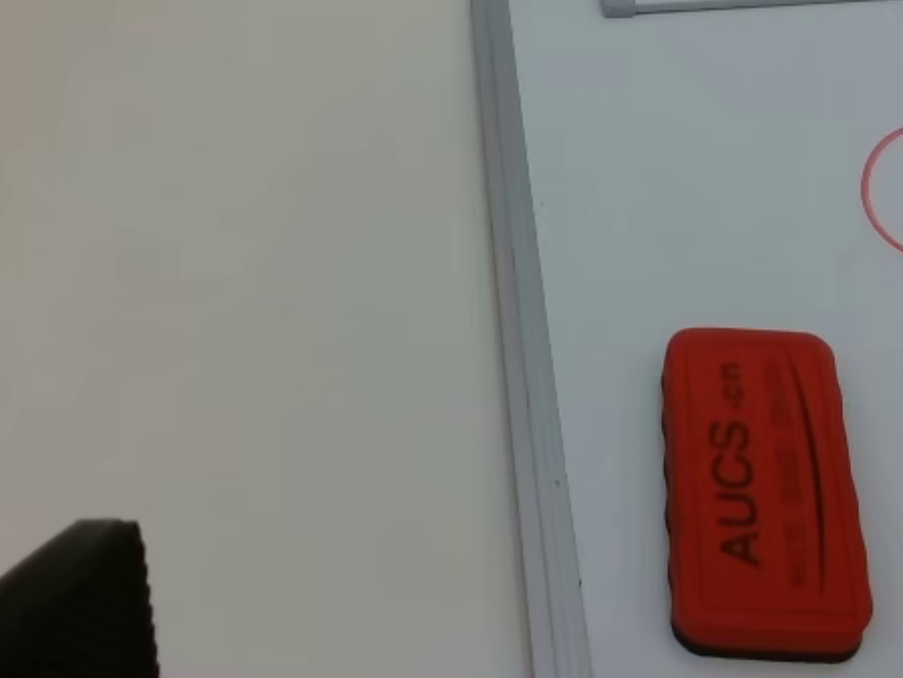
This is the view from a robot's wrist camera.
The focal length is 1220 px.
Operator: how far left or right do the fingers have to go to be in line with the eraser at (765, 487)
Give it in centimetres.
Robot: 7.6 cm right
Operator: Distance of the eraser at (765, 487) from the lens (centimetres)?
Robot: about 37.5 cm
